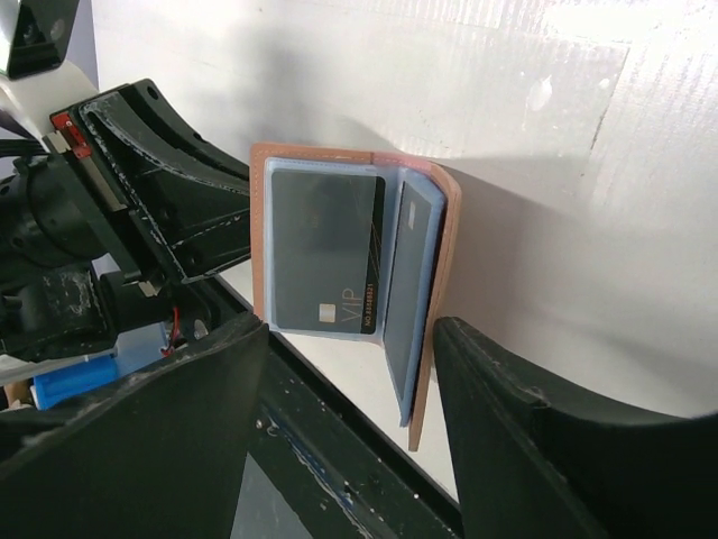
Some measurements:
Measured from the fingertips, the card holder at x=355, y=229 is 3.9 cm away.
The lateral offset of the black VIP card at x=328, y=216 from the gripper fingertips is 0.8 cm left.
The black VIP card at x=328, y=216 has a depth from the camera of 16.8 cm.
